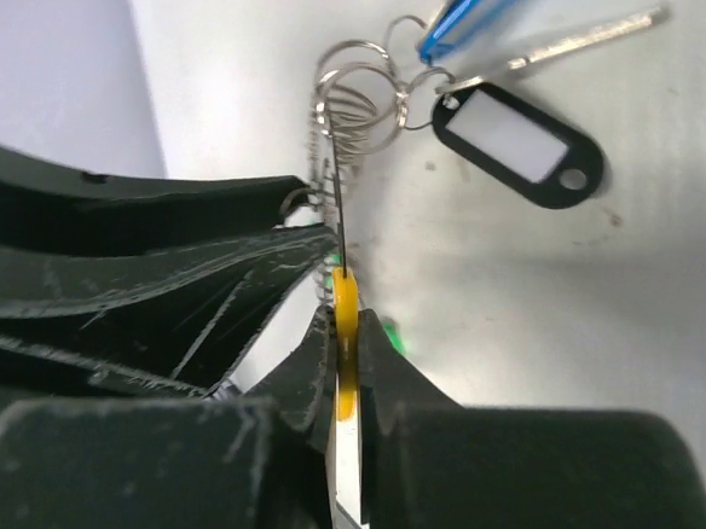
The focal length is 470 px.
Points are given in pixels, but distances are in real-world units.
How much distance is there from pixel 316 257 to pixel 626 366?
108 millimetres

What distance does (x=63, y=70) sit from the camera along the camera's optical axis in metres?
0.654

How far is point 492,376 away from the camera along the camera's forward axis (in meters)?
0.168

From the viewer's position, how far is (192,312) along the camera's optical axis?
0.532 ft

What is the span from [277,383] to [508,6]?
118 mm

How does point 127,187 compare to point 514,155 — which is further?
point 127,187

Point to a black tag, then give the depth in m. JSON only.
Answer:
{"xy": [516, 144], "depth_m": 0.137}

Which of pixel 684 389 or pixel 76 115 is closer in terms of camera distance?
pixel 684 389

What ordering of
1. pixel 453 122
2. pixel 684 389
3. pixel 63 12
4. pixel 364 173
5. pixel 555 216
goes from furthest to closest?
pixel 63 12
pixel 364 173
pixel 453 122
pixel 555 216
pixel 684 389

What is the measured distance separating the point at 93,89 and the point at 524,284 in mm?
727

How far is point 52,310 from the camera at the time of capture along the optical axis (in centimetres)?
11.8

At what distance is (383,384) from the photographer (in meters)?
0.088

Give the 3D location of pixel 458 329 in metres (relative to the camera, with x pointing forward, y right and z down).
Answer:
(0.178, 0.040, 0.025)

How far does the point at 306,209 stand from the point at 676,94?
15.4 centimetres

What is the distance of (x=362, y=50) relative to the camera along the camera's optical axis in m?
0.193

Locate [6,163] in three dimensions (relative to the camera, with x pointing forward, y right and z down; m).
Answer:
(0.144, -0.107, -0.031)

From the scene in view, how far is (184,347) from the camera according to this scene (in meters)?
0.167

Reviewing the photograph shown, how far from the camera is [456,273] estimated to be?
17.3cm
